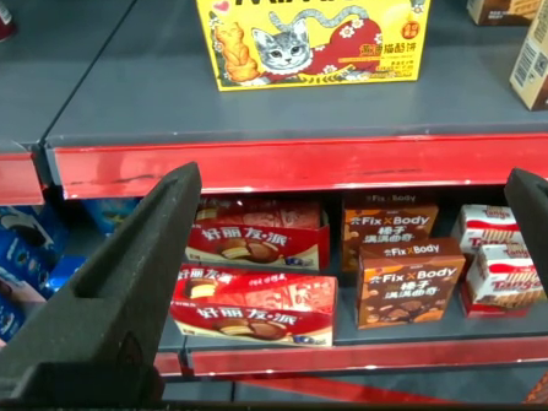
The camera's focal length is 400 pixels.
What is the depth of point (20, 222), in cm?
64.5
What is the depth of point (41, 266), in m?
0.64
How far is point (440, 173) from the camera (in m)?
0.35
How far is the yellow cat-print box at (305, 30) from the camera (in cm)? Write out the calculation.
True span ~ 18.6 cm
Edge pixels: (202, 30), (426, 30)
Span in pixels = 426 - 202 = 224 px
Distance from the camera = focal length * true span / span in pixels = 400 * 18.6 / 224 = 33.2 cm
